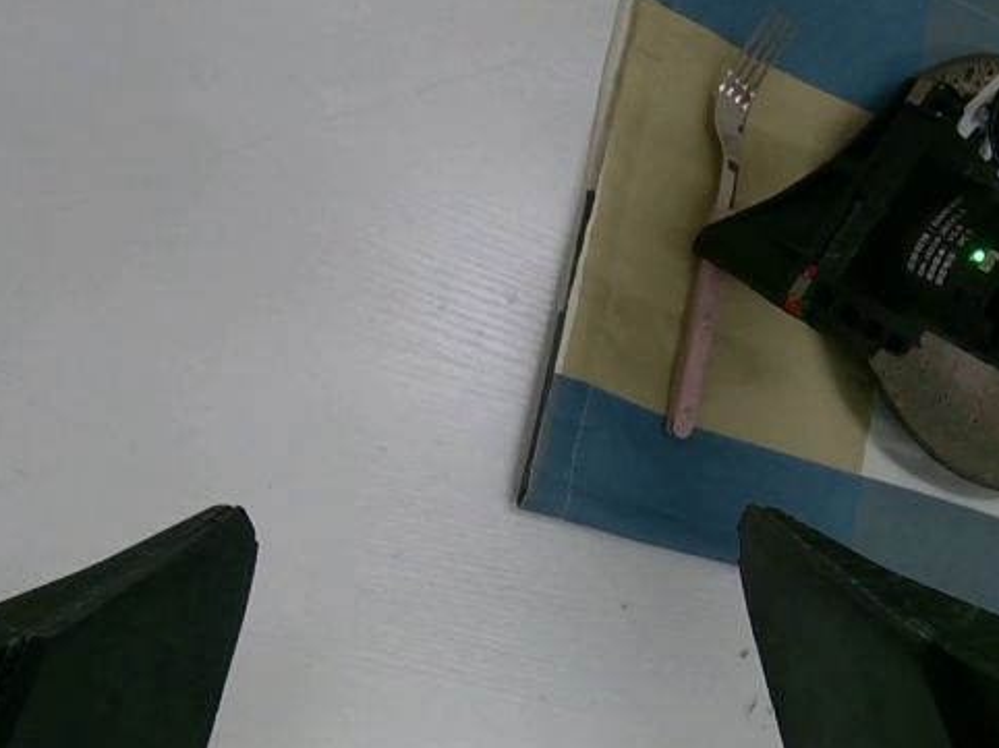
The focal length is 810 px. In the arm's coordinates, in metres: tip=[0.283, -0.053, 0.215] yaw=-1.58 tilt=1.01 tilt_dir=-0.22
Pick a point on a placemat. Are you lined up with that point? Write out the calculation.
Placemat: at (794, 438)
Spot straight below the gripper: (361, 515)
Offset right in the picture ~ 0.214 m
Offset up in the picture ~ 0.036 m
Picture right, in the arm's axes = (cos(yaw), sin(yaw)) = (cos(-1.58), sin(-1.58)) = (-0.009, -1.000)
Picture up, in the arm's axes = (-sin(yaw), cos(yaw)) = (1.000, -0.009)
Move = offset right * picture right + offset up * picture up = 0.214 * (-0.009, -1.000) + 0.036 * (1.000, -0.009) = (0.034, -0.214) m
Goal = tip + move = (0.283, -0.053) + (0.034, -0.214) = (0.317, -0.267) m
Distance to move = sqrt(0.034**2 + (-0.214)**2) = 0.217 m
Lined up (within 0.02 m)? 0.217 >= 0.02, so no
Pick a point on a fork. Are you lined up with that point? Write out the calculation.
Fork: at (772, 40)
Spot straight below the gripper: (361, 515)
Offset right in the picture ~ 0.206 m
Offset up in the picture ~ 0.243 m
Picture right, in the arm's axes = (cos(yaw), sin(yaw)) = (cos(-1.58), sin(-1.58)) = (-0.009, -1.000)
Picture up, in the arm's axes = (-sin(yaw), cos(yaw)) = (1.000, -0.009)
Move = offset right * picture right + offset up * picture up = 0.206 * (-0.009, -1.000) + 0.243 * (1.000, -0.009) = (0.241, -0.208) m
Goal = tip + move = (0.283, -0.053) + (0.241, -0.208) = (0.524, -0.261) m
Distance to move = sqrt(0.241**2 + (-0.208)**2) = 0.318 m
Lined up (within 0.02 m)? 0.318 >= 0.02, so no
